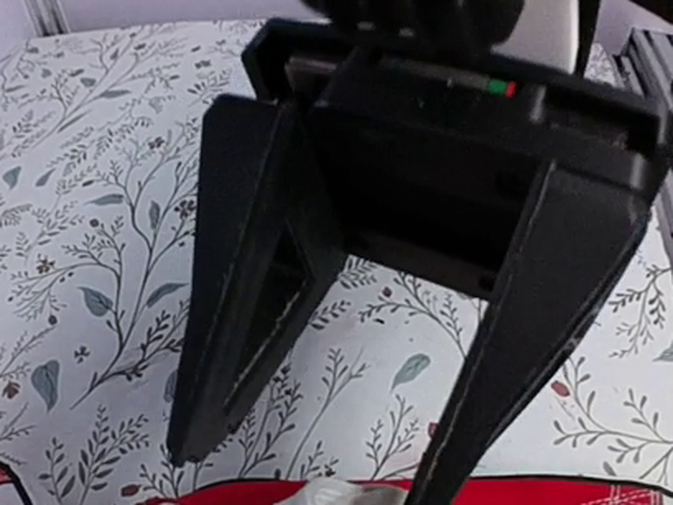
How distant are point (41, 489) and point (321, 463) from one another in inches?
5.19

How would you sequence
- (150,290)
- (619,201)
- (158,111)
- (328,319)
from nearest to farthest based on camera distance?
(619,201) → (328,319) → (150,290) → (158,111)

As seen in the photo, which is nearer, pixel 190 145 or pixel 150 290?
pixel 150 290

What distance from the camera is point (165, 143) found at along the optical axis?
42.8cm

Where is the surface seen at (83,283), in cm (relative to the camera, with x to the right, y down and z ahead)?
(-16.2, 1.9, 33.4)

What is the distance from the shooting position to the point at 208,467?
24.9 centimetres

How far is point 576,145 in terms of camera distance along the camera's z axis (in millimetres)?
97

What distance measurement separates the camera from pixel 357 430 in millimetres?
259

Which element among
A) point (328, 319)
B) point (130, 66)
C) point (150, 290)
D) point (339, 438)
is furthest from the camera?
point (130, 66)

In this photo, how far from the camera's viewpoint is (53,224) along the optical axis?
1.232 ft

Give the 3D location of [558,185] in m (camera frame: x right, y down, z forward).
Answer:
(0.039, -0.012, 0.094)

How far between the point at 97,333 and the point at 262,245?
0.233 metres

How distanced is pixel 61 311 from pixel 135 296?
0.051 m

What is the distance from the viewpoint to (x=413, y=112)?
108mm

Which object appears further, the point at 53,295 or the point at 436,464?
the point at 53,295

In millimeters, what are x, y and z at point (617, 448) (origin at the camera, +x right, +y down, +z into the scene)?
(139, 93, 240)

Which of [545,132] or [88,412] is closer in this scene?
[545,132]

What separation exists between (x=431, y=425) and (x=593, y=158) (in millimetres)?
192

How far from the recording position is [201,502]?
0.191 meters

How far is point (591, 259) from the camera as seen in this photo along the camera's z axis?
0.091m

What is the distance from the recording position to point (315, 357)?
0.945 feet

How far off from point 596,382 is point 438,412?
0.283ft

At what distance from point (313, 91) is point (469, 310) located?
202 mm
